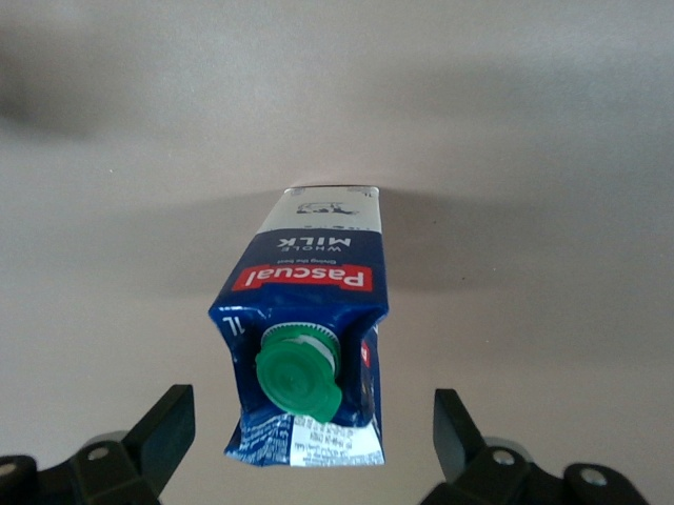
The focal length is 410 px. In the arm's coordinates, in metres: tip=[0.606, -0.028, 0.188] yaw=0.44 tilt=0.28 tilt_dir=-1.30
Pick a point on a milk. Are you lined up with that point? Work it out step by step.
Milk: pixel (309, 347)
Where the gripper would land: (314, 411)
Offset right in the picture ≈ 0.000 m
Offset up in the picture ≈ 0.036 m
Picture right, in the arm's axes = (cos(yaw), sin(yaw)) = (cos(0.44), sin(0.44)) = (0.905, 0.426)
Picture up, in the arm's axes = (-sin(yaw), cos(yaw)) = (-0.426, 0.905)
Move = offset right · picture right + offset up · picture up = 0.000 · (0.905, 0.426) + 0.036 · (-0.426, 0.905) = (-0.015, 0.033) m
New position = tip + move = (0.606, -0.028) + (-0.015, 0.033) = (0.591, 0.005) m
Length of the move = √((-0.015)² + 0.033²) = 0.036 m
Lined up (within 0.02 m)? 0.036 ≥ 0.02, so no
